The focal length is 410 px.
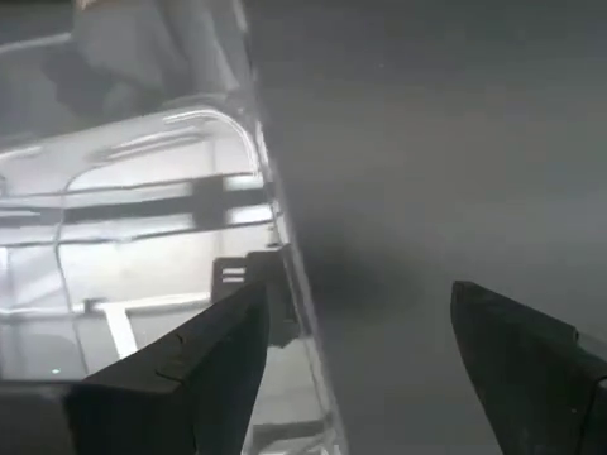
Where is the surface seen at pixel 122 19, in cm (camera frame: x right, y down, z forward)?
(-10.1, -11.6, 23.4)

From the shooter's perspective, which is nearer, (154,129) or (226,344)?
(226,344)

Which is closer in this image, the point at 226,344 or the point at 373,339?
the point at 226,344

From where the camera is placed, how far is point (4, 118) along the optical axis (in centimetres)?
23.1

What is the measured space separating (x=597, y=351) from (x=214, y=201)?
0.191 meters

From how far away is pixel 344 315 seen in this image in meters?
0.222

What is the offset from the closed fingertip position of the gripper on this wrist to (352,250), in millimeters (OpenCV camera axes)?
(10, -7, 115)

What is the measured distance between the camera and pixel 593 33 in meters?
0.227

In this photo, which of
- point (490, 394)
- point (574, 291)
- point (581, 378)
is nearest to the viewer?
point (581, 378)

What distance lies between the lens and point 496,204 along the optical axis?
223 mm

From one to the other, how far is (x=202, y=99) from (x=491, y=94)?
6.36 inches

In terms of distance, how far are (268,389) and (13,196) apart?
0.568ft

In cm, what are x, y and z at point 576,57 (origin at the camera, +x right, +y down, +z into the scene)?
(15.7, -9.8, 22.6)

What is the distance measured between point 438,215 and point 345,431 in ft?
0.422

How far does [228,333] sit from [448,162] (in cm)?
18.3

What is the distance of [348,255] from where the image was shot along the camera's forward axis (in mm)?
223

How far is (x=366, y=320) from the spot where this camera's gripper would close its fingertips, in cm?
11.8

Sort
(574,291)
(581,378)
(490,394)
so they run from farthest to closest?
(574,291) → (490,394) → (581,378)

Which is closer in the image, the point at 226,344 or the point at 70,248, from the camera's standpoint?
the point at 226,344

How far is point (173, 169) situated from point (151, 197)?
0.019 metres

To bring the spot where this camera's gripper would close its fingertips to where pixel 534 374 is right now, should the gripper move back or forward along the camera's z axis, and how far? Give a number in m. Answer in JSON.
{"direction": "back", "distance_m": 0.039}

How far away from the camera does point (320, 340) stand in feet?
0.726

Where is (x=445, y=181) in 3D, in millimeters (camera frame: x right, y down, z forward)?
(79, -26, 224)

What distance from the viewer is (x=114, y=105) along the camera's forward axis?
0.230 m

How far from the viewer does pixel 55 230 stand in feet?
0.748

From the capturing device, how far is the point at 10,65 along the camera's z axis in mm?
233

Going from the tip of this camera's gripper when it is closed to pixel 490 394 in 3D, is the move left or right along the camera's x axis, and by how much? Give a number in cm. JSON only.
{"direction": "right", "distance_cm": 2.3}
